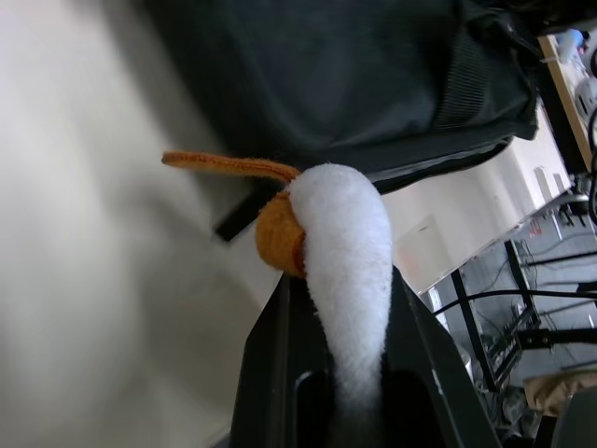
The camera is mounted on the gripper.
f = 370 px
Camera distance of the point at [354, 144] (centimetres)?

Around 12.6 cm.

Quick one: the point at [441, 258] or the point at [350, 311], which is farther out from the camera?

The point at [441, 258].

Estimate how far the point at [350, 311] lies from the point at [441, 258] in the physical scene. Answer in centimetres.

Around 17.6 cm.

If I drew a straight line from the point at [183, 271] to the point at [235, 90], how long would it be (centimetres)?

Around 5.6 cm.

